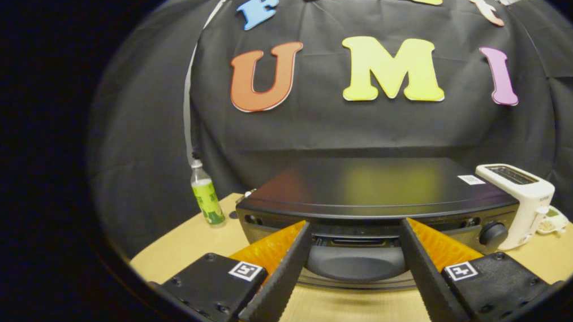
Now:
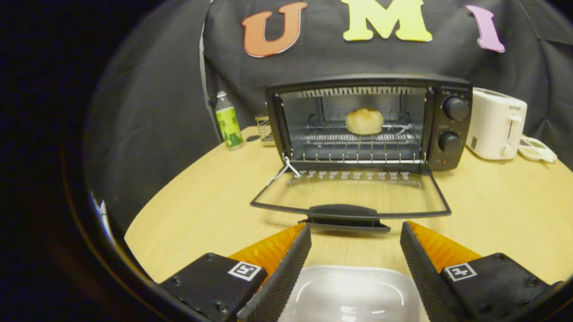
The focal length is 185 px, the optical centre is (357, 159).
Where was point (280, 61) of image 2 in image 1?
[269, 120]
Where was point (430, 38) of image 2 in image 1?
[442, 96]
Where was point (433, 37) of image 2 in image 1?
[445, 95]
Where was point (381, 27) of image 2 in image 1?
[387, 83]
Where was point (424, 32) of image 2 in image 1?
[436, 89]
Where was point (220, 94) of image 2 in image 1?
[196, 163]
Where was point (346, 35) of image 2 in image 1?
[346, 94]
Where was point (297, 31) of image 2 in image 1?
[290, 83]
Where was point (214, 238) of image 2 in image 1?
out of view
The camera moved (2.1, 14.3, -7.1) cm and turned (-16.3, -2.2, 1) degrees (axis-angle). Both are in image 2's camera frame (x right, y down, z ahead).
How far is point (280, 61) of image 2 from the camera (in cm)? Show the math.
In image 1: (269, 120)
Lens distortion: too large to triangulate
Depth by eye ≈ 57.8 cm
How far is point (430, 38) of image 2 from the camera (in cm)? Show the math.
In image 1: (442, 96)
Lens distortion: too large to triangulate
Depth by eye ≈ 51.6 cm
